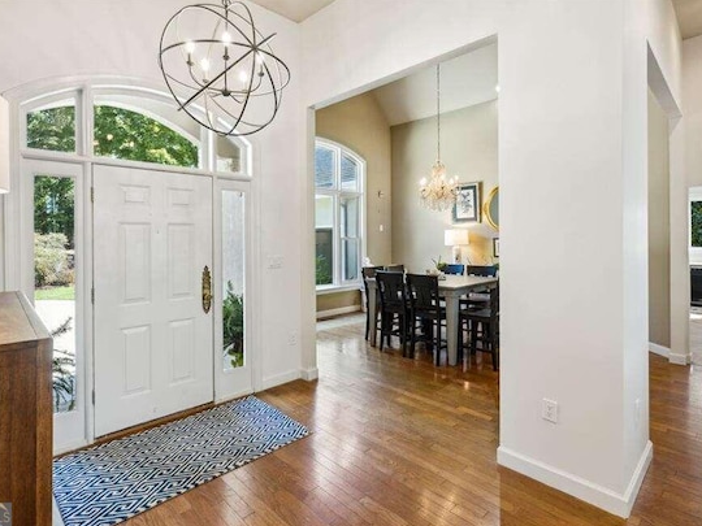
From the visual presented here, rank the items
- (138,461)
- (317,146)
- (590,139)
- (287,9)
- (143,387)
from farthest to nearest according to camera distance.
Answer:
(317,146) > (287,9) > (143,387) > (138,461) > (590,139)

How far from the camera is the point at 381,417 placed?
327cm

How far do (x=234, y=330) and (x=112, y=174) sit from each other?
5.30 feet

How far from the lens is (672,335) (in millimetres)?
4694

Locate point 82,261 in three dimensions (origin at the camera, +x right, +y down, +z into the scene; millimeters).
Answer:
(-1869, -10, 2854)

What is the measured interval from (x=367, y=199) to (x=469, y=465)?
243 inches

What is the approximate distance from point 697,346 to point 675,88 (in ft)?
10.9

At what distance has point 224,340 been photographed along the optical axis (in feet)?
12.0

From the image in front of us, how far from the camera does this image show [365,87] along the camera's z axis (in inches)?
139

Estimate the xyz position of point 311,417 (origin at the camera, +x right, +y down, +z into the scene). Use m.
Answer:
(-0.32, 1.23, 3.28)

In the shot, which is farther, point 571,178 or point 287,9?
point 287,9

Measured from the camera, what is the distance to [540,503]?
2.20 meters

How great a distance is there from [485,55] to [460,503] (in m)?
6.36

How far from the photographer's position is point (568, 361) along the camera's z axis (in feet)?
7.50

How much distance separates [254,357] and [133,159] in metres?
1.96

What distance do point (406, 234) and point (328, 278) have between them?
1.98 meters

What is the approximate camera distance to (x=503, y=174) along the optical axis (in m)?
2.56

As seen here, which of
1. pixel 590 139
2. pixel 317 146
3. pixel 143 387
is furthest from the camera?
pixel 317 146

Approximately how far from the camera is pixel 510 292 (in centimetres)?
254

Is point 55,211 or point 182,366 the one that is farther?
point 182,366

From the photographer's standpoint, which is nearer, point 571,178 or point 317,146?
point 571,178

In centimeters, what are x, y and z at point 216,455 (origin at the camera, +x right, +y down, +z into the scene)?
(-88, 126, 270)

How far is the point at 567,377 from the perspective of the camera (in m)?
2.29
